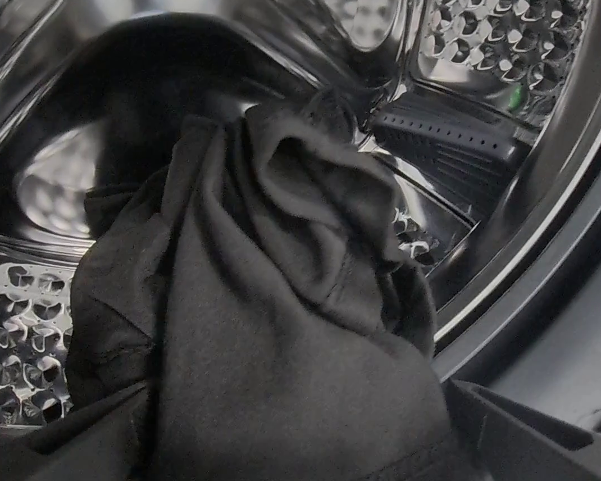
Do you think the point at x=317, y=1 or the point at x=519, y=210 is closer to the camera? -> The point at x=519, y=210
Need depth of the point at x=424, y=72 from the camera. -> 0.262m
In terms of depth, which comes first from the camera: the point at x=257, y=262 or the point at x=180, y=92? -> The point at x=257, y=262
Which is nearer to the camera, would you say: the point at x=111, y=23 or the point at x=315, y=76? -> The point at x=111, y=23
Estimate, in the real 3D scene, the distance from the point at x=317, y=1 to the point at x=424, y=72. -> 0.134m
